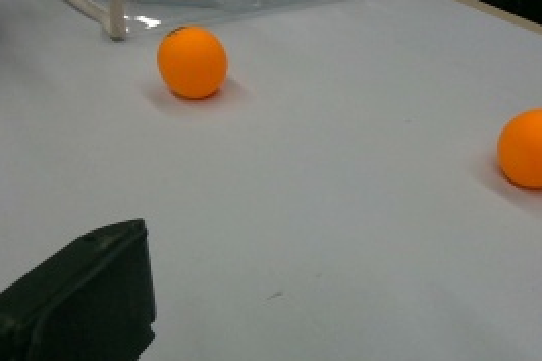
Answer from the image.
(1) Moving the lettered ball located at (194, 62) toward the plain ball located at (538, 147): is that a move to the left or to the right in this view?
Solution: Right.
(2) Going by the picture alone, is the plain ball located at (538, 147) up or down from the lettered ball located at (194, 62)? One word.
Solution: Down.
(3) Is the lettered ball located at (194, 62) less broad than 2cm? Yes or no?
Solution: No.
